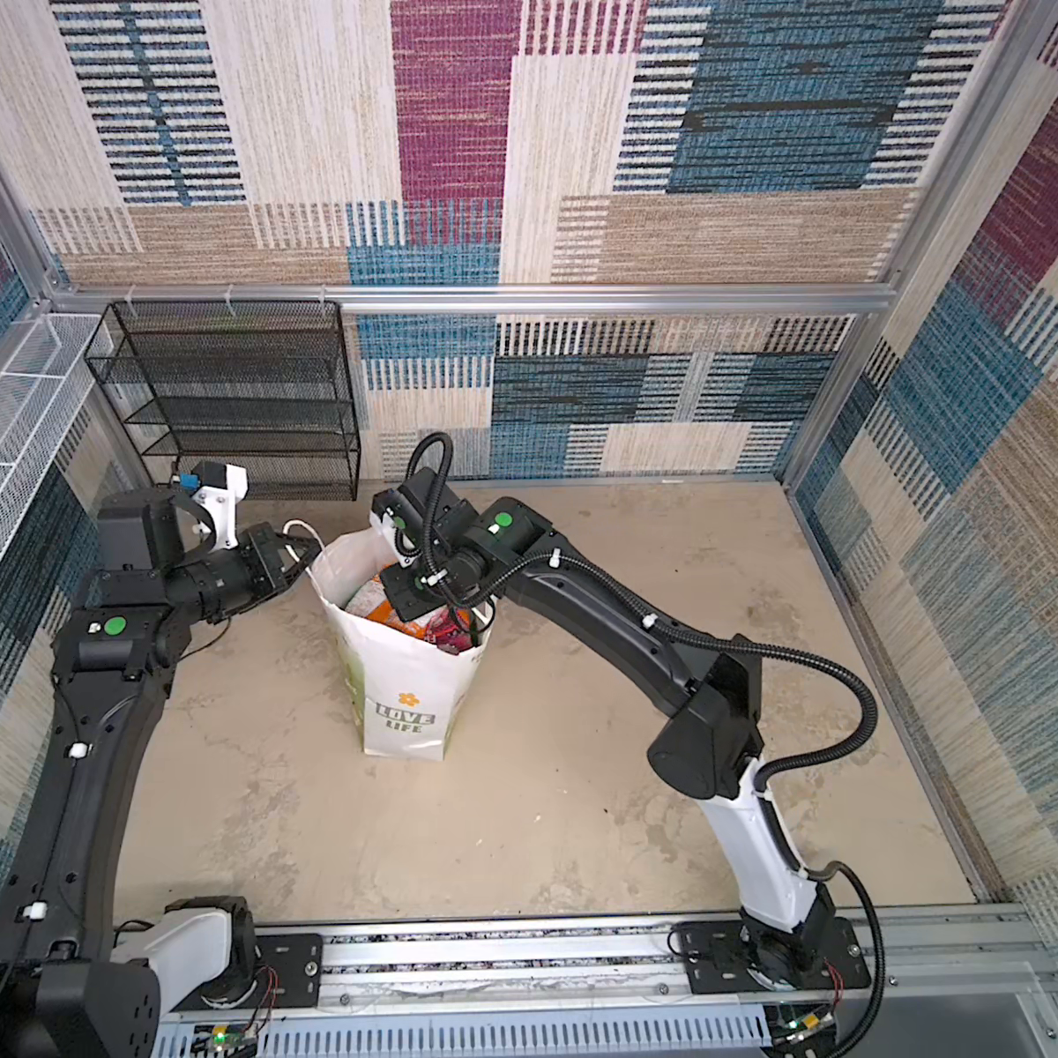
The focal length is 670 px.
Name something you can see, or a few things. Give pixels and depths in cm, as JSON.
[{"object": "black wire mesh shelf", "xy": [187, 385], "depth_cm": 110.6}, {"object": "aluminium base rail", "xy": [606, 987], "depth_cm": 74.1}]
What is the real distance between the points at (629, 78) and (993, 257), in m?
0.491
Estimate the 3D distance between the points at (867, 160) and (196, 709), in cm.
116.1
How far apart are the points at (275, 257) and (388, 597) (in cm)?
52.5
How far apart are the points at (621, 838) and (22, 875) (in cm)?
66.8
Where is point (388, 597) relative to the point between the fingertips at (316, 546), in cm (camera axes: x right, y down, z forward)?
7.4, 5.7, 3.3
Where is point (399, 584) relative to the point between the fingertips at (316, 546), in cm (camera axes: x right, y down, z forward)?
8.7, 4.3, 2.9
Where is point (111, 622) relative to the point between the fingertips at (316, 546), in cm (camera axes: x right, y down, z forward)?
-11.1, 5.8, -21.9
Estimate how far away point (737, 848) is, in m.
0.622
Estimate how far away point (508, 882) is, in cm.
81.8
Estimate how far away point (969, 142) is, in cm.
82.0
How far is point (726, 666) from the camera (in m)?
0.539
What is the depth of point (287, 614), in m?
1.061
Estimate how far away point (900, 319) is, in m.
0.987
